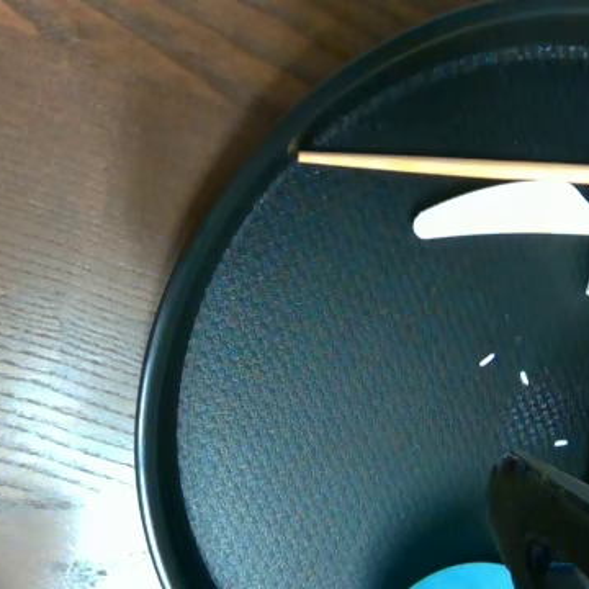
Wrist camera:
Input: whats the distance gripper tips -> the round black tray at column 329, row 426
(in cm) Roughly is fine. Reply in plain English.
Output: About 15 cm from the round black tray at column 329, row 426.
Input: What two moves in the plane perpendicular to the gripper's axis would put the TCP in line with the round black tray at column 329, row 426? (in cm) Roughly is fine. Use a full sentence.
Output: Move the gripper 4 cm to the right and 8 cm down.
